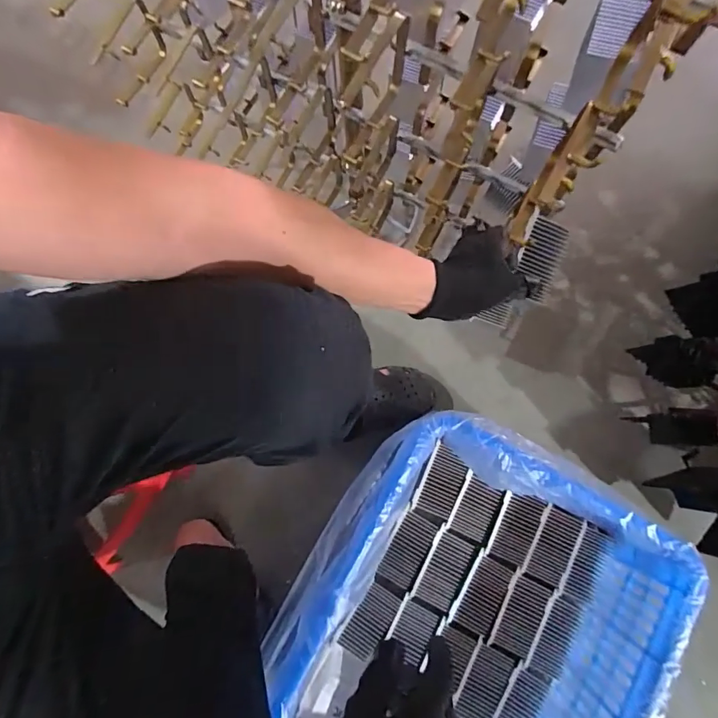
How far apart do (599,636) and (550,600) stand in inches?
2.54

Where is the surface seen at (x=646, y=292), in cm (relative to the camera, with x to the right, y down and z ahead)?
(53.0, -12.3, 81.6)

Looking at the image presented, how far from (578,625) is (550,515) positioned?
0.140 metres

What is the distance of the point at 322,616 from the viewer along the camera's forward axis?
0.478 metres

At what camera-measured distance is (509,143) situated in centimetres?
65.2

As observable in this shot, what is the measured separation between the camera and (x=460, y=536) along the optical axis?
24.16 inches

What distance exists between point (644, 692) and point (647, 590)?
108 millimetres

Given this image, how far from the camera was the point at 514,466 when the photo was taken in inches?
19.93

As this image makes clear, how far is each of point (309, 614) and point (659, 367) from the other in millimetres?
586

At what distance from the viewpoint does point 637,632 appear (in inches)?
20.19

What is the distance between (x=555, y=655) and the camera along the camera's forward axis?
0.575m

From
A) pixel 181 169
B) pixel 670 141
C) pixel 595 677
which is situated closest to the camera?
pixel 181 169

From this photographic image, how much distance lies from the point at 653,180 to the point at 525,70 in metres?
0.577

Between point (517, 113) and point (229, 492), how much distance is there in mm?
751

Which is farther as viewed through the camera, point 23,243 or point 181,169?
point 181,169

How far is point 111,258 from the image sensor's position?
27.2 cm

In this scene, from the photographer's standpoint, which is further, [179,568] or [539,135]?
[179,568]

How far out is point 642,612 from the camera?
1.712ft

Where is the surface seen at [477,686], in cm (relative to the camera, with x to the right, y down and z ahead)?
(15.3, 42.4, 57.3)

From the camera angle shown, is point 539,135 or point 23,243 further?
point 539,135

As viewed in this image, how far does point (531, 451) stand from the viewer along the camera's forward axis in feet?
1.678

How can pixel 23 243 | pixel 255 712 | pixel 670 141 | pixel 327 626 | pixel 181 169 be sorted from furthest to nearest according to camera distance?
1. pixel 670 141
2. pixel 327 626
3. pixel 255 712
4. pixel 181 169
5. pixel 23 243

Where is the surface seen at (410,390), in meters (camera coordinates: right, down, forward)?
(0.086, 0.053, 0.740)
